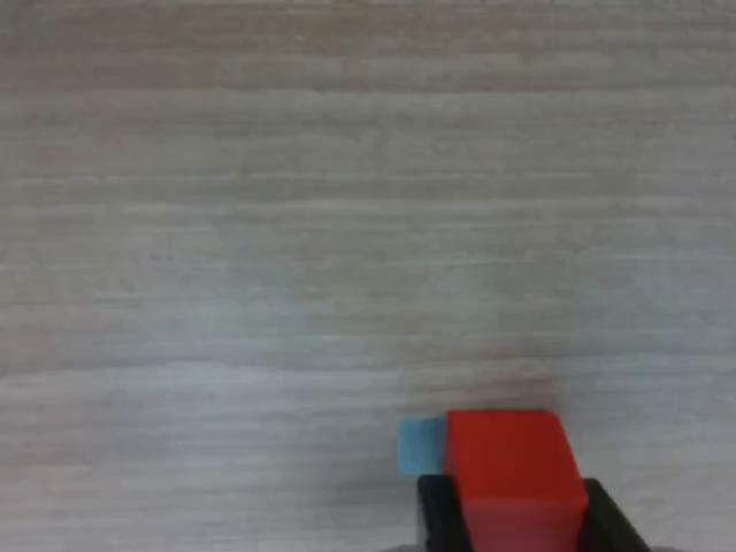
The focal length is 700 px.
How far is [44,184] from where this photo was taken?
130 mm

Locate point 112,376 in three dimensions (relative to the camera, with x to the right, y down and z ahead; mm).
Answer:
(-55, 21, 154)

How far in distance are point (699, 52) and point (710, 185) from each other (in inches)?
1.04

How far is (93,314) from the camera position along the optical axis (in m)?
0.145

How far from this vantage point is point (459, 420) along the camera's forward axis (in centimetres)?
15.9

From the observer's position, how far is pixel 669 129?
12.9cm

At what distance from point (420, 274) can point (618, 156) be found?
0.044m

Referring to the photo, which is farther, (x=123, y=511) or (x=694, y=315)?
(x=123, y=511)

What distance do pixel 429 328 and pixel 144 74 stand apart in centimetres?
7.5

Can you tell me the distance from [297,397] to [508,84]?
8.2 centimetres

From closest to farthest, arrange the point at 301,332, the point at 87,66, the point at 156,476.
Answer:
1. the point at 87,66
2. the point at 301,332
3. the point at 156,476

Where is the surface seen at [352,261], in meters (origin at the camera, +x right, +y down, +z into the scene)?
(-0.003, -0.003, 0.141)

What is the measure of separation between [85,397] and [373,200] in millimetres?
79

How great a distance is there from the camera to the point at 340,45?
0.391 feet

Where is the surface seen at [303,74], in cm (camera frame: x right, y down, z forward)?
(-1.1, -3.5, 12.1)

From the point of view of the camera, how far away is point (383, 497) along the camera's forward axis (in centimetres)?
17.8

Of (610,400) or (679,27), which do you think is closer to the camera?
(679,27)

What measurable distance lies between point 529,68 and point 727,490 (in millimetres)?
125

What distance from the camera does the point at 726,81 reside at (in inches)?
4.92

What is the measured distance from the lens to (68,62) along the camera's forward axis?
0.119 m

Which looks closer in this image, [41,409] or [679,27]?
[679,27]

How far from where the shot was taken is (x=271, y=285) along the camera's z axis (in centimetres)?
14.3

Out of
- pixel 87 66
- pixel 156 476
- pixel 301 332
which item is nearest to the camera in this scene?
pixel 87 66
